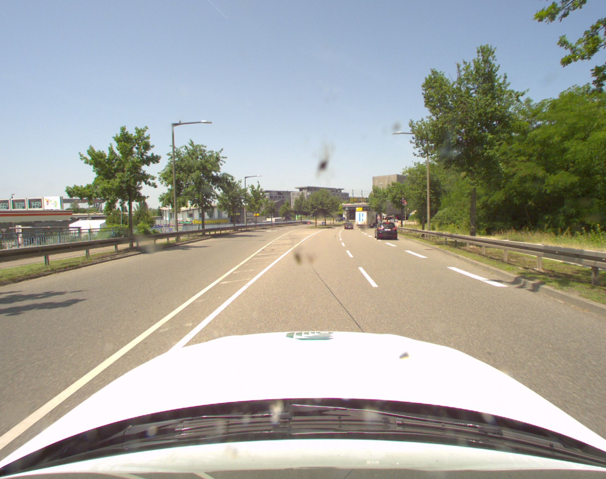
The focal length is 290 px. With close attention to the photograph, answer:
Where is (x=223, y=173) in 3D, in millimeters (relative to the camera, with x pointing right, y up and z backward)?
(-7808, 6360, -27993)

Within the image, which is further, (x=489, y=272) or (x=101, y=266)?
(x=101, y=266)

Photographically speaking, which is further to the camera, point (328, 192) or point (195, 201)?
point (328, 192)

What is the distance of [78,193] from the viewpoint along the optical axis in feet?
42.4

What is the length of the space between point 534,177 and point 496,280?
55.3 feet

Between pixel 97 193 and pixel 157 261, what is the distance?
5.17 m

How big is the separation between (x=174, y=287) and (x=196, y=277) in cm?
127

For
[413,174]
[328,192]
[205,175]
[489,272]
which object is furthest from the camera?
[328,192]

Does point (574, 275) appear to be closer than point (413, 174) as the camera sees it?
Yes

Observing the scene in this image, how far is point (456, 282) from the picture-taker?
24.0 feet

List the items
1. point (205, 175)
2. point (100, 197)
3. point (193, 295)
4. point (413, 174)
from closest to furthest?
1. point (193, 295)
2. point (100, 197)
3. point (413, 174)
4. point (205, 175)

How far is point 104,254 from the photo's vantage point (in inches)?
526

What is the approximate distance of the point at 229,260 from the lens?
39.4 ft

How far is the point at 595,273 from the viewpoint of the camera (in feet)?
24.2

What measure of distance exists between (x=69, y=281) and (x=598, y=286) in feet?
40.0

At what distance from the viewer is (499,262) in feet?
31.3

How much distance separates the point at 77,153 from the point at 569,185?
26904mm

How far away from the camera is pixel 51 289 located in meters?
7.04

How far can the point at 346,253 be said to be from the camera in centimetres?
1467

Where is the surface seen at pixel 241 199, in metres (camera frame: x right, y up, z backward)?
(-8.57, 5.49, -40.25)

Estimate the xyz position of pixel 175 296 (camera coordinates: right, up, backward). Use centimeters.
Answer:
(-264, -117, -614)

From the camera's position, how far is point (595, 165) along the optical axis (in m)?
18.9

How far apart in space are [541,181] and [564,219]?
277cm
